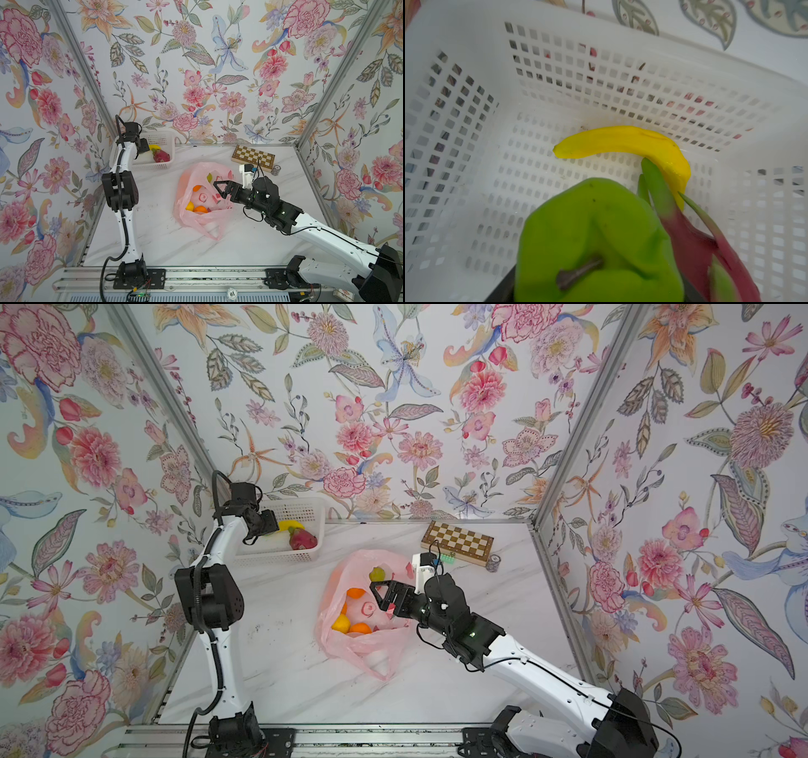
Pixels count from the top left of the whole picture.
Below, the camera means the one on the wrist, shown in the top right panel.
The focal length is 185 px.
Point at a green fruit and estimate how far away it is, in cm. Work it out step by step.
Location: (599, 257)
Edges: (518, 253), (673, 253)
Apparent size = 673 - 518 = 155 px
Physical size ≈ 5.6 cm
Distance = focal length * physical size / apparent size = 185 * 5.6 / 155 = 6.7 cm
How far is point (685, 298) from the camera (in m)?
0.066
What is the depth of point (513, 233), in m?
0.198
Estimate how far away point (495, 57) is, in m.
0.171
